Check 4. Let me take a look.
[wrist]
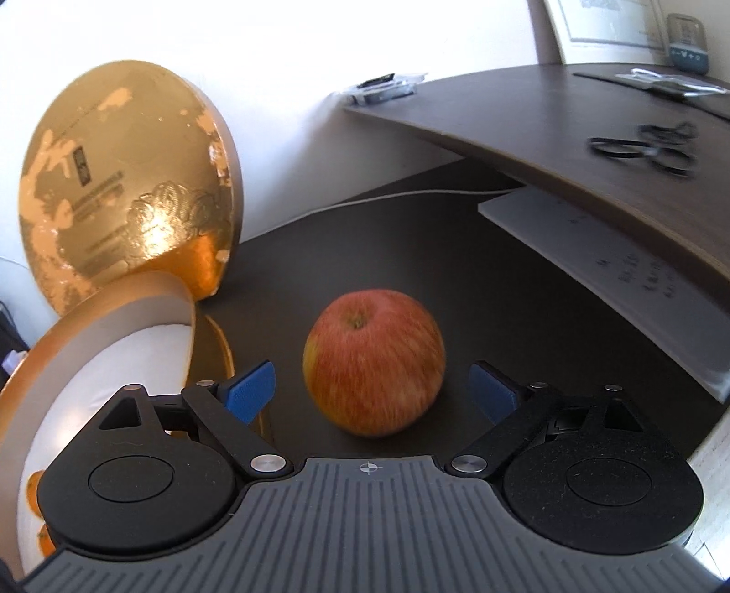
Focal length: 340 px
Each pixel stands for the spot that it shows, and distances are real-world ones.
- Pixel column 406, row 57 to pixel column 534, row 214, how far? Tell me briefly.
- Straight line: 0.257 metres.
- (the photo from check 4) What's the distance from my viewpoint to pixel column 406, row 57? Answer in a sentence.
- I'd say 0.359 metres.
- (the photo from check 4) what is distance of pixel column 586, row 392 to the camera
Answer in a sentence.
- The camera is 0.162 metres from pixel column 586, row 392.
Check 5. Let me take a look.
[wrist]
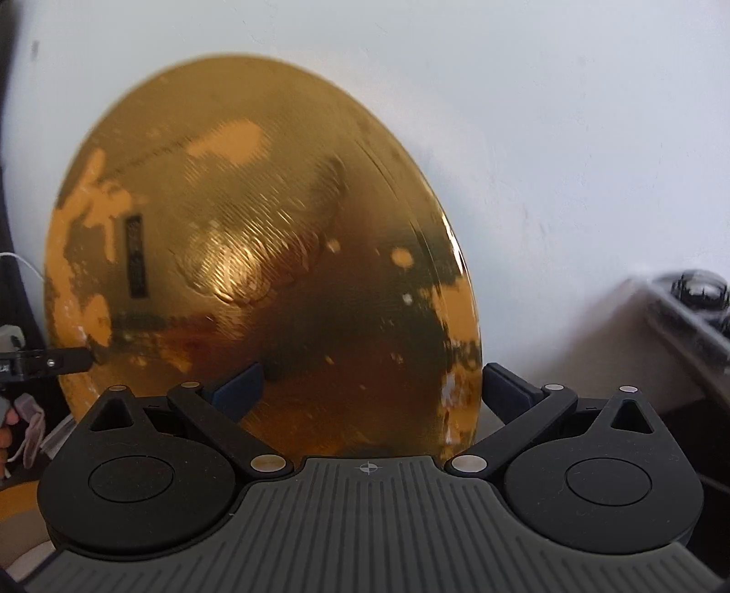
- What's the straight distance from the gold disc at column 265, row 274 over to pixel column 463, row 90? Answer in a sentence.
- The distance is about 0.154 metres.
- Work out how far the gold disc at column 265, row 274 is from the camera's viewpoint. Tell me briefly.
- Approximately 0.130 metres.
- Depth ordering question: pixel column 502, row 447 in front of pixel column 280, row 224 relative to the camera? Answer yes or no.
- yes
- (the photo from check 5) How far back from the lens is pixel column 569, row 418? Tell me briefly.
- 0.077 metres or so.
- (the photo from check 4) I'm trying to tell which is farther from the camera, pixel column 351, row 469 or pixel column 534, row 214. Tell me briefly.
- Probably pixel column 534, row 214.
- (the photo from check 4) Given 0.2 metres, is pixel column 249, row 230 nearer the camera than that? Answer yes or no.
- no
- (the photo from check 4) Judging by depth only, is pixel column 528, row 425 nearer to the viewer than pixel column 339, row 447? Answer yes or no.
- yes
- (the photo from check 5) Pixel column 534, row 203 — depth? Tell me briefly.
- Roughly 0.187 metres from the viewpoint.
